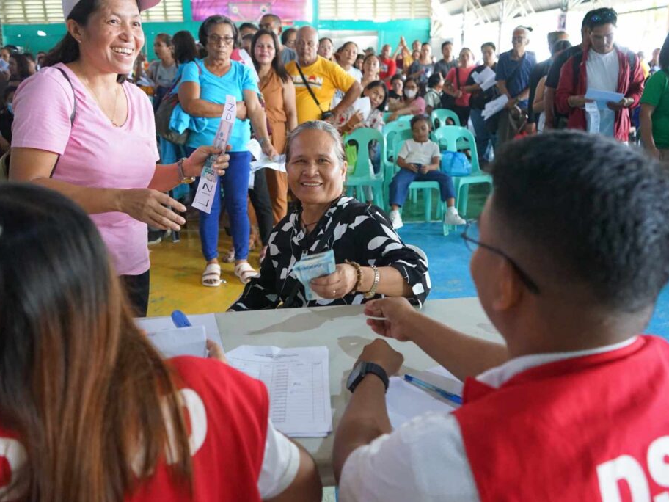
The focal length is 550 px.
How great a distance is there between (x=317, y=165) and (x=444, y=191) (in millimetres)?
3545

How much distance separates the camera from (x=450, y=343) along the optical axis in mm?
1172

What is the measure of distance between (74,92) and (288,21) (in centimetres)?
1726

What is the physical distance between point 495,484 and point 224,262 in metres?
3.84

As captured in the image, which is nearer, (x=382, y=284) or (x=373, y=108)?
(x=382, y=284)

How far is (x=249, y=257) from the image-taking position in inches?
173

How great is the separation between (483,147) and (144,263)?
6311 millimetres

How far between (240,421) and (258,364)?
561mm

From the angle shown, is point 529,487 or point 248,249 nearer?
point 529,487

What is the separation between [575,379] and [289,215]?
4.68 ft

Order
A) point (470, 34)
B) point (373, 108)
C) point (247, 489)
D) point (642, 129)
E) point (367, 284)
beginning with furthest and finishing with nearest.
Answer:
point (470, 34) → point (373, 108) → point (642, 129) → point (367, 284) → point (247, 489)

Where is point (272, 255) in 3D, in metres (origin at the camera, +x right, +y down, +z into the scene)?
(-0.22, 0.02, 1.91)

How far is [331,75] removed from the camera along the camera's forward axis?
4.52 meters

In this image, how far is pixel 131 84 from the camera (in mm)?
1984

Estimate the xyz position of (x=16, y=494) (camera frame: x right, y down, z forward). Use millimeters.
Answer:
(-367, 281, 632)

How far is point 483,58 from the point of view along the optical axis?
7627 millimetres

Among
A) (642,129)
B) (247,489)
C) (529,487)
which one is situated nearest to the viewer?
(529,487)

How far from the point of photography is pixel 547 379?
0.66 m

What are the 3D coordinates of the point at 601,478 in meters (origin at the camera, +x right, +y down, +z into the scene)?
(0.29, 0.25, 0.60)

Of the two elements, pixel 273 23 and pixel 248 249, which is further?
pixel 273 23

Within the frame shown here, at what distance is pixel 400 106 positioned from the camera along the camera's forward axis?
7.75 meters

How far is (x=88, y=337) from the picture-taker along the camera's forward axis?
642 mm

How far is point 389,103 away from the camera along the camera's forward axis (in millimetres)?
7880
